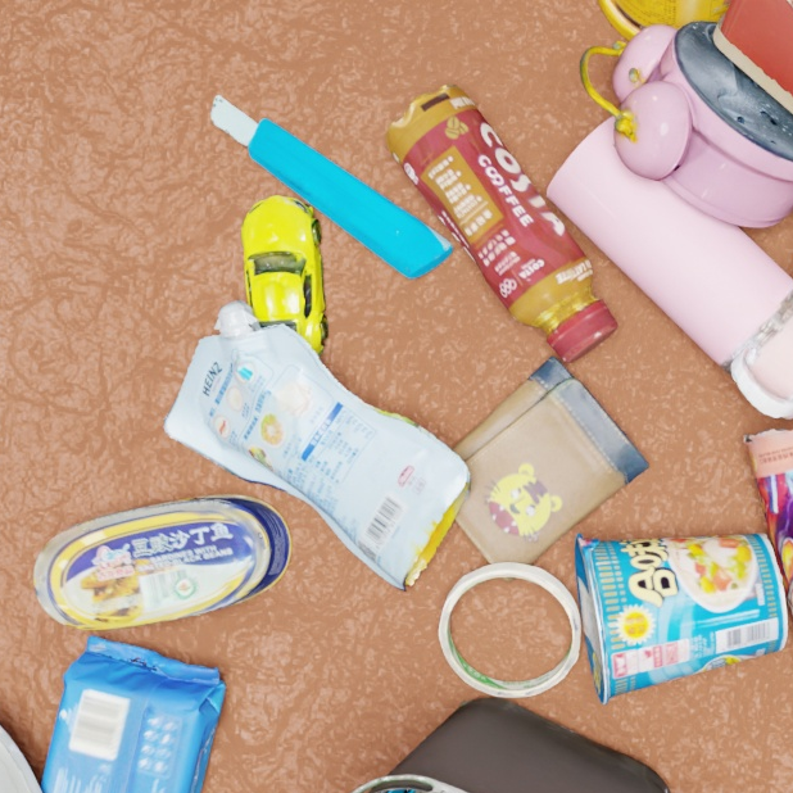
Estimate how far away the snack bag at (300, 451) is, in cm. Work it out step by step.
Endpoints: (193, 354), (449, 527)
Physical size ≈ 18.5 cm
Size in the image = √((449 - 193)² + (527 - 354)²) = 309 px
Focal length ≈ 1180 px
Depth = focal length × physical size / size in the image = 1180 × 18.5 / 309 = 70.6 cm
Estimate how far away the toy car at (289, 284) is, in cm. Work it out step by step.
Endpoints: (306, 203), (317, 354)
Physical size ≈ 9.3 cm
Size in the image = √((317 - 306)² + (354 - 203)²) = 151 px
Depth = focal length × physical size / size in the image = 1180 × 9.3 / 151 = 72.7 cm
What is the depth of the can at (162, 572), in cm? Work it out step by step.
Endpoints: (35, 588), (289, 538)
Physical size ≈ 15.9 cm
Size in the image = √((289 - 35)² + (588 - 538)²) = 259 px
Depth = focal length × physical size / size in the image = 1180 × 15.9 / 259 = 72.4 cm
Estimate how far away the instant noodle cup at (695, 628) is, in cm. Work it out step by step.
Endpoints: (581, 618), (789, 618)
Physical size ≈ 12.0 cm
Size in the image = 789 - 581 = 208 px
Depth = focal length × physical size / size in the image = 1180 × 12.0 / 208 = 68.1 cm
